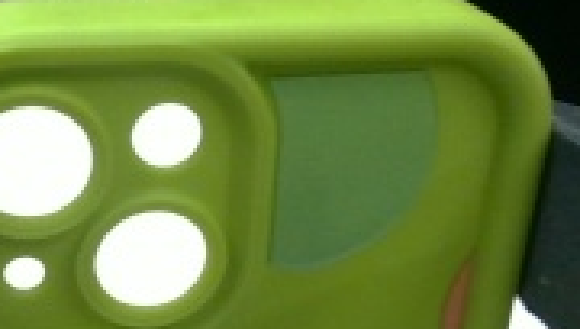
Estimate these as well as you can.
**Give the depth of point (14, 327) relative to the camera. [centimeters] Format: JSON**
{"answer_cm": 8}

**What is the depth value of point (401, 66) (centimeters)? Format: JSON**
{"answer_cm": 9}

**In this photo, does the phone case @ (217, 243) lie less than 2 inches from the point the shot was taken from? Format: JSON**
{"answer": false}

